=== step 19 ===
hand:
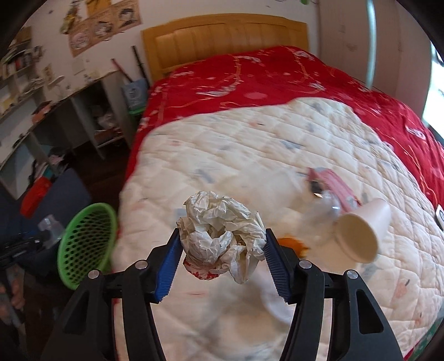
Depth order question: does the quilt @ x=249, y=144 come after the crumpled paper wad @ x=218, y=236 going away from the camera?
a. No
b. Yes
b
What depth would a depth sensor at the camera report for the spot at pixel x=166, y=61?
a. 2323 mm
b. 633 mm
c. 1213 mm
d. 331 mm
c
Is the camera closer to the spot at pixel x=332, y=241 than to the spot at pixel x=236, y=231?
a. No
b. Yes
a
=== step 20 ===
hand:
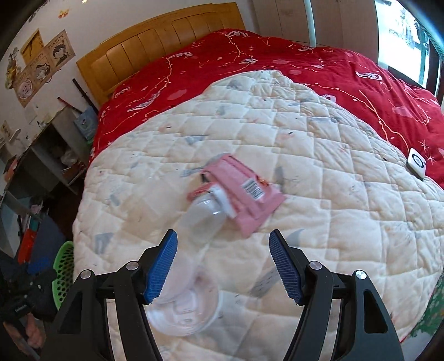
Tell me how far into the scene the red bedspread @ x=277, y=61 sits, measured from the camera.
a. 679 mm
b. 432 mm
a
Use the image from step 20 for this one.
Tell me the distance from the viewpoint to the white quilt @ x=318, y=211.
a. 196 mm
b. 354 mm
a
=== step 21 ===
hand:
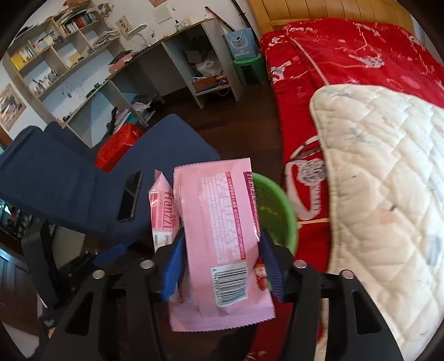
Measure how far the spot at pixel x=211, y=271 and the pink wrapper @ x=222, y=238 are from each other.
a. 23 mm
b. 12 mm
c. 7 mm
a
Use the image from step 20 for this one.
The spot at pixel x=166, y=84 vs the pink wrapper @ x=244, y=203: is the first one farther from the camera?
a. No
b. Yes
b
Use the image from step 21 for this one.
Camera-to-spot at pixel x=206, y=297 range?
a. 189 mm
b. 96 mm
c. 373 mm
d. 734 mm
b
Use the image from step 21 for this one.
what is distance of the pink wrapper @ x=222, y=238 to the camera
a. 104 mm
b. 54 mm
a
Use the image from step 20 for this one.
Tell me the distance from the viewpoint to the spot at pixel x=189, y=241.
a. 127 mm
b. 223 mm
b
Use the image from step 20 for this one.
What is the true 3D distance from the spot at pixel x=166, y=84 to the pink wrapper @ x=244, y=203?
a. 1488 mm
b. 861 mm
b
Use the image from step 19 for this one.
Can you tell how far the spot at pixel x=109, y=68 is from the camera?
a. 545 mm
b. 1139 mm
b
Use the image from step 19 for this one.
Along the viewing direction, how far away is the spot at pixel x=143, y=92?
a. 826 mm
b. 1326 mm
b
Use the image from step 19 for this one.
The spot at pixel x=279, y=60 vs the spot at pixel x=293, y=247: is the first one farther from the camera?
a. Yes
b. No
a
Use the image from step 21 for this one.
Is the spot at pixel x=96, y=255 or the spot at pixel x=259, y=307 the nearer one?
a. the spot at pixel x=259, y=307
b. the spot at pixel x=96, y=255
a
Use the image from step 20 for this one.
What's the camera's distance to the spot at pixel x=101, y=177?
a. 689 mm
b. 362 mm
b
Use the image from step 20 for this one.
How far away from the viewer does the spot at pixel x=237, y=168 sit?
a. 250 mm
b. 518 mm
a
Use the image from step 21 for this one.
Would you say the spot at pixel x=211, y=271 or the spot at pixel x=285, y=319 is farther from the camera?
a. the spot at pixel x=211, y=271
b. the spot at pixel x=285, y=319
b
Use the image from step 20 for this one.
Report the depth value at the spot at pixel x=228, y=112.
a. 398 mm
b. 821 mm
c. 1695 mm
a
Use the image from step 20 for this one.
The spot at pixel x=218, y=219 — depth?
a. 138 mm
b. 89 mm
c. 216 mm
c
